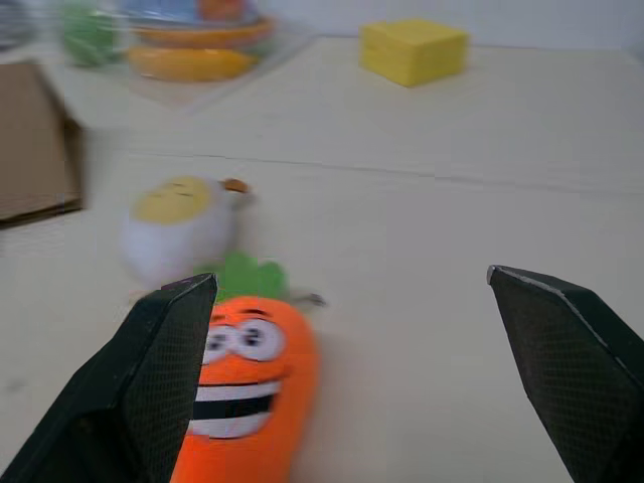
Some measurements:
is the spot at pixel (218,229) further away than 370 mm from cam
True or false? false
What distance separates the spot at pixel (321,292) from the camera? around 230 mm
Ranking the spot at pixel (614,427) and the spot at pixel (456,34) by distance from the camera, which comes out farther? the spot at pixel (456,34)
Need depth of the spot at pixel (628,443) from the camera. around 61 mm
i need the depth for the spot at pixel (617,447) around 60 mm
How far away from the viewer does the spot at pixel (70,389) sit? around 59 mm
